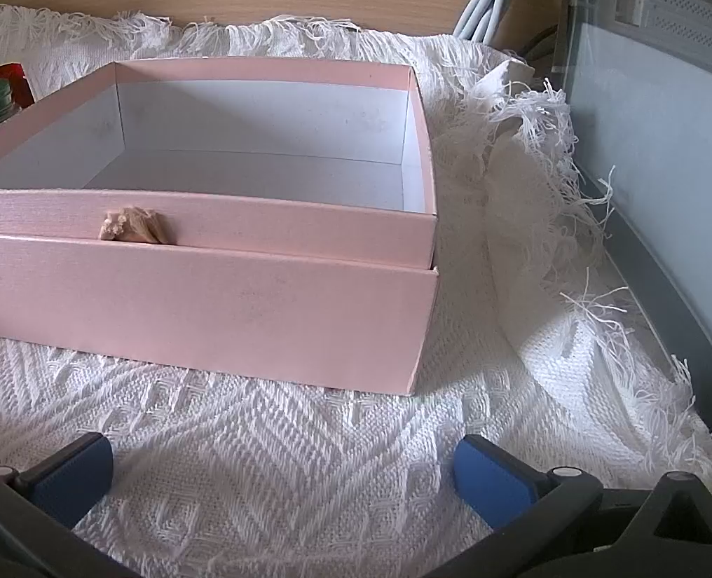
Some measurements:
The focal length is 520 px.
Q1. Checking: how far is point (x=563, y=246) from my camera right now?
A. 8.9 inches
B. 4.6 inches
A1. A

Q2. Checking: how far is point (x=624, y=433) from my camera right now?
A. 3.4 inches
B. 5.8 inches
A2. B

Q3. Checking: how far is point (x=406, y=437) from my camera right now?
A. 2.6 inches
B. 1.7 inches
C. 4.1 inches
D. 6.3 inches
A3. D

